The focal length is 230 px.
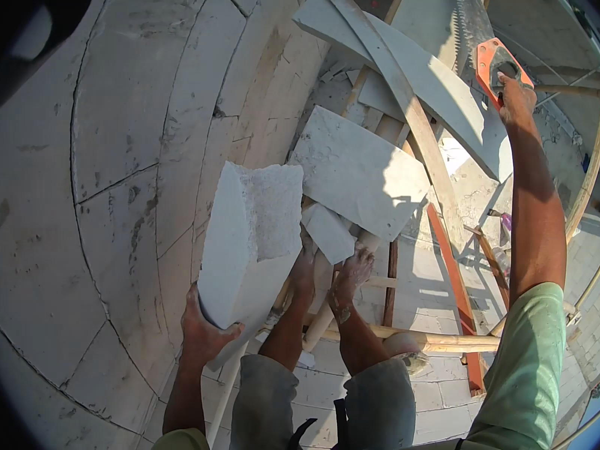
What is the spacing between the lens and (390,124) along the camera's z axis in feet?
1.618

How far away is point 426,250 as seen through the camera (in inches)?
97.78

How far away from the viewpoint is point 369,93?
0.457 meters

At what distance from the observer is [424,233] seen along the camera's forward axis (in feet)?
8.182

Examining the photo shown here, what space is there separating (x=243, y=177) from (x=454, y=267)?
1908 mm

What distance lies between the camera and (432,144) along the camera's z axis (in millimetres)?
371

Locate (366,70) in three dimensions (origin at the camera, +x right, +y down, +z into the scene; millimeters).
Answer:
(153, -375, 448)

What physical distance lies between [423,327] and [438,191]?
4.615 feet

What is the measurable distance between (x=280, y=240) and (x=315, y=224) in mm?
216

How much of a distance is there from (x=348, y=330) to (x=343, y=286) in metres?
0.138

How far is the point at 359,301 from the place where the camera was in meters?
1.473

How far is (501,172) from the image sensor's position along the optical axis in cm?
33.7

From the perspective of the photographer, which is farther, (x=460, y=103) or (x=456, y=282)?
(x=456, y=282)

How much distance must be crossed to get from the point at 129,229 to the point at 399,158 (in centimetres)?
55.1

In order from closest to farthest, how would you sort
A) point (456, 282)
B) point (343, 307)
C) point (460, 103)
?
point (460, 103) → point (343, 307) → point (456, 282)

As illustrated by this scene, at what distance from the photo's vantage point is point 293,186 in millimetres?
397

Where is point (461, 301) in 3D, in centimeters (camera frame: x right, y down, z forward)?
(118.3, 57.3, 132.2)

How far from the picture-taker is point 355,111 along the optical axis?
0.494 meters

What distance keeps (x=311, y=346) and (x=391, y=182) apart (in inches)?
31.19

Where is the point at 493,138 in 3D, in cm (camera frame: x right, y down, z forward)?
(39.2, -17.9, 32.1)

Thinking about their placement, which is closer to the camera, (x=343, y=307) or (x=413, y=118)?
(x=413, y=118)

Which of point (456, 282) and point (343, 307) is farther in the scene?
point (456, 282)

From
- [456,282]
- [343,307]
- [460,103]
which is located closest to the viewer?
[460,103]
